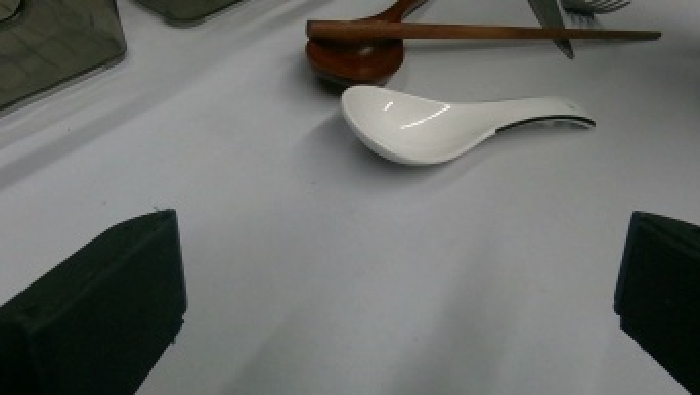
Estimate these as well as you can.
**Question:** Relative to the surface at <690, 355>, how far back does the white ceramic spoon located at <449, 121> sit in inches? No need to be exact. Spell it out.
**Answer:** Five inches.

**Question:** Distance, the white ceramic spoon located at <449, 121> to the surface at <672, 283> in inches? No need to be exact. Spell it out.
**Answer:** Five inches.

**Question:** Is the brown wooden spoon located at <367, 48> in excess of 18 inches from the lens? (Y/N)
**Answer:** N.

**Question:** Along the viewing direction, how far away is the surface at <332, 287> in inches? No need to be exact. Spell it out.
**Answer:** Six inches.

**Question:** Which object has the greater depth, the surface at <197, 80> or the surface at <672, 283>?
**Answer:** The surface at <197, 80>.

